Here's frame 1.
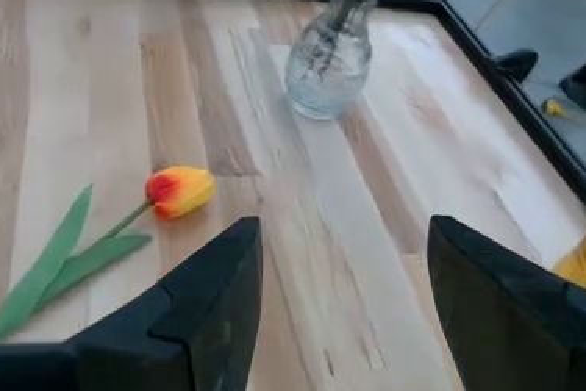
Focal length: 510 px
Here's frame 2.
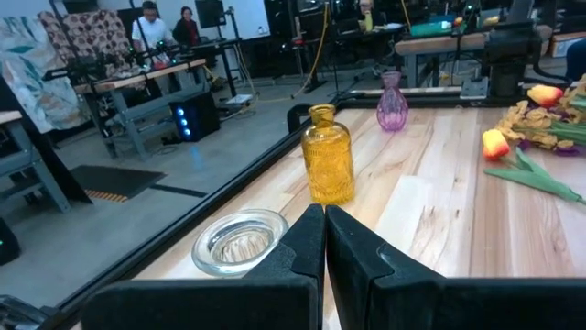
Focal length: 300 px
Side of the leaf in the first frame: left.
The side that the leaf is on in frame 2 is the right.
